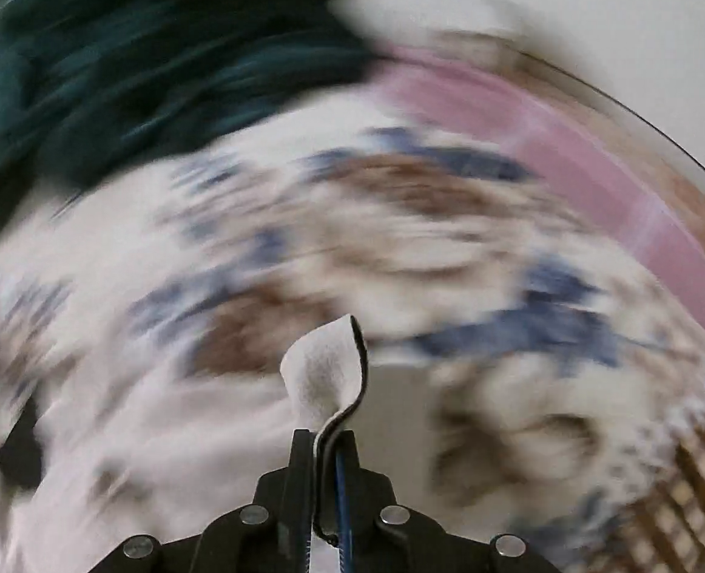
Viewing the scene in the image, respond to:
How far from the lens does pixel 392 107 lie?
0.364 meters

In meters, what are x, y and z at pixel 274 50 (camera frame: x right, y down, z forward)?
(-0.086, -0.295, 0.381)

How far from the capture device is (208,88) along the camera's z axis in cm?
37.8

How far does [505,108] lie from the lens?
0.330m

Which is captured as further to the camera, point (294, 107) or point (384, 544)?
point (294, 107)

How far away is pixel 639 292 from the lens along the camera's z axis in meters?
0.226

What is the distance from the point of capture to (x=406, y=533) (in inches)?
2.38

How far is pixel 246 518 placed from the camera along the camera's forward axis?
0.063 meters

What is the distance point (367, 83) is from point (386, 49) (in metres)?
0.058

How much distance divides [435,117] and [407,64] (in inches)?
3.70

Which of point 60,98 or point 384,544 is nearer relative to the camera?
point 384,544

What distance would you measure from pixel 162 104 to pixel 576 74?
1.626 ft

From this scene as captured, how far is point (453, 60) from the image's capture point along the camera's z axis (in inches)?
14.98

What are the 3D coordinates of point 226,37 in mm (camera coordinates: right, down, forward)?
(-148, -324, 374)

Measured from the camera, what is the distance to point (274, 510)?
0.227ft

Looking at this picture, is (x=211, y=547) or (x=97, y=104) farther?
(x=97, y=104)

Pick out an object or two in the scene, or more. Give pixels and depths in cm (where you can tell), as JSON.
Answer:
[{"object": "pink striped cover", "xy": [599, 158], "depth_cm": 27.9}, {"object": "dark green garment", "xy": [131, 71], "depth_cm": 35.5}, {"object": "brown checked blanket", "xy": [689, 478]}]

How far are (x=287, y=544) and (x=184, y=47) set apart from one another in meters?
0.511
